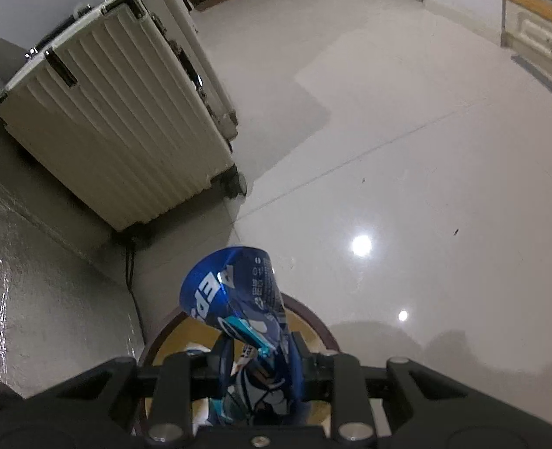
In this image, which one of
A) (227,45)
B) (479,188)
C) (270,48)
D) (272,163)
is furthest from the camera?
(227,45)

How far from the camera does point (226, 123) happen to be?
3.003ft

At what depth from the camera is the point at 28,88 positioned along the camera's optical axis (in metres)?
0.42

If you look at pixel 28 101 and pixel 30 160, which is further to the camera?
pixel 30 160

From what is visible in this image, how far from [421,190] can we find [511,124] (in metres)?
0.38

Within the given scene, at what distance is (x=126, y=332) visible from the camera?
573 mm

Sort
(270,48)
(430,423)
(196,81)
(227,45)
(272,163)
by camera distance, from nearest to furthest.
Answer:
(430,423) → (196,81) → (272,163) → (270,48) → (227,45)

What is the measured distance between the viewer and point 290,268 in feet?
2.13

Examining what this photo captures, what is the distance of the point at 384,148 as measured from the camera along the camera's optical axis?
750mm

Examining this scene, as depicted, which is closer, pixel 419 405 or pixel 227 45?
pixel 419 405

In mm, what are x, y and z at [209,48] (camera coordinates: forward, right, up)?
(1478, -329, 917)

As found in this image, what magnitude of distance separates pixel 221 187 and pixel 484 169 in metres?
0.63

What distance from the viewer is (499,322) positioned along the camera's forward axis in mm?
456

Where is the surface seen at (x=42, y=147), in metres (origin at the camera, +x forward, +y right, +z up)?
(0.509, -0.457, 0.166)

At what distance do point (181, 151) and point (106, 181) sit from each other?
0.589 ft

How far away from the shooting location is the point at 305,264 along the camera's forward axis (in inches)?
25.36

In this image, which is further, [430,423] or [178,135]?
[178,135]

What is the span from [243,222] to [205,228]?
101 mm

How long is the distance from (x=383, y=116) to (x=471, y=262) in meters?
0.46

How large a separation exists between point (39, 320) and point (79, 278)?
0.537ft

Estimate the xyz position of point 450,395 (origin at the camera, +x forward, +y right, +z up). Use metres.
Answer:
(0.068, 0.047, -0.043)

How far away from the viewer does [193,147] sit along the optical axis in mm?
669

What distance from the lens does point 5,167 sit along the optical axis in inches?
17.15
